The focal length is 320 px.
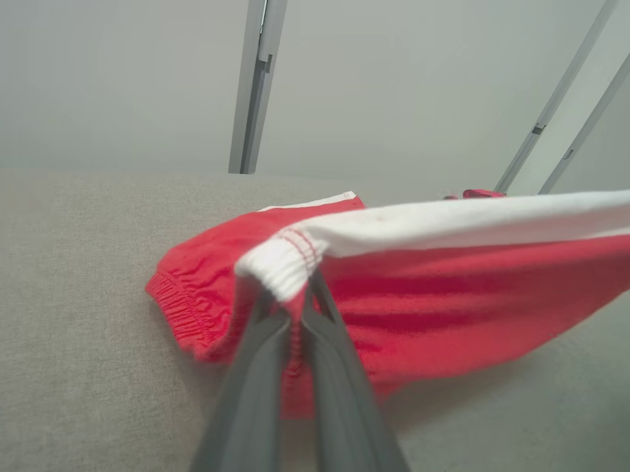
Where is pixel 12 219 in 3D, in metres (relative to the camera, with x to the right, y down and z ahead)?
(-0.255, -0.014, 0.253)

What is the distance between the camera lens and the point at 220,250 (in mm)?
245

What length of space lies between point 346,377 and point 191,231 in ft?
0.860

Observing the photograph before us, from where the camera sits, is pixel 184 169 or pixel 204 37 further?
pixel 184 169

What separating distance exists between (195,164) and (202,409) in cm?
58.4

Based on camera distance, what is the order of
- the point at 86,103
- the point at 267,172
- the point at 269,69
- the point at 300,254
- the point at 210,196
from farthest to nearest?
1. the point at 267,172
2. the point at 269,69
3. the point at 86,103
4. the point at 210,196
5. the point at 300,254

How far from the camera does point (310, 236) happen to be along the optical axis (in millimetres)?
91

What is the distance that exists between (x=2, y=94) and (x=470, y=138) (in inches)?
43.27

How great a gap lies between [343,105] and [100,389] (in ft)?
2.405

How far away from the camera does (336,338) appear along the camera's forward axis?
0.240ft

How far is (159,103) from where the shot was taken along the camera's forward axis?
573mm

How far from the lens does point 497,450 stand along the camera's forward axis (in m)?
0.213

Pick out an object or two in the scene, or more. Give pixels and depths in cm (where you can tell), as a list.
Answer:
- grey desk (11, 294): 19.4 cm
- white band (504, 216)
- red garment (445, 294): 14.1 cm

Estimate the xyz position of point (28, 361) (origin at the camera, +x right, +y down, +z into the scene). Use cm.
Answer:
(-15.6, 6.9, 16.5)

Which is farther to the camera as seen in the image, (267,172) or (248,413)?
(267,172)

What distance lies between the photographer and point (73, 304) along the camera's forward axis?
0.201 metres

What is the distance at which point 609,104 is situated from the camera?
928 millimetres

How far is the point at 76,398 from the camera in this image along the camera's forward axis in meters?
0.158
